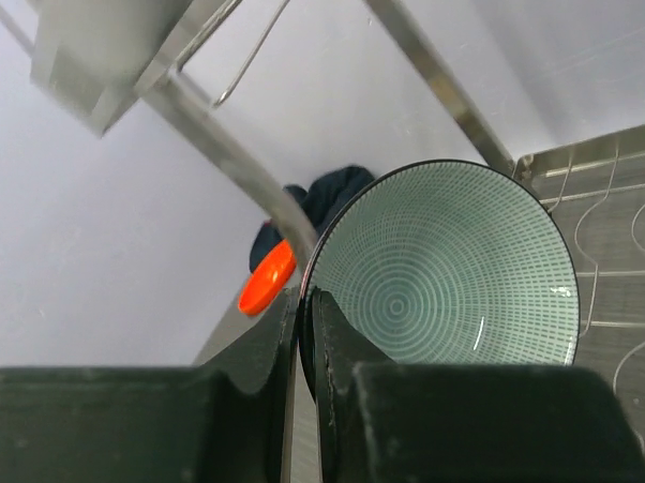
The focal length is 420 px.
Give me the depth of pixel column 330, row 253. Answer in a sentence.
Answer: The distance from the camera to pixel column 330, row 253 is 0.151m.
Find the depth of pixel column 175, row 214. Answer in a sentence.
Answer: Pixel column 175, row 214 has a depth from the camera of 0.830m.
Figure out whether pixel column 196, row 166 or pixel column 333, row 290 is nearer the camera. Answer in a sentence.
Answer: Of pixel column 196, row 166 and pixel column 333, row 290, the one nearer the lens is pixel column 333, row 290.
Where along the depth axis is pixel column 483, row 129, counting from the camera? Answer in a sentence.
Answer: Pixel column 483, row 129 appears at a camera distance of 0.370m.
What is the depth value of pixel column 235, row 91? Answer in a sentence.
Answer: The z-distance from the camera to pixel column 235, row 91 is 0.714m.
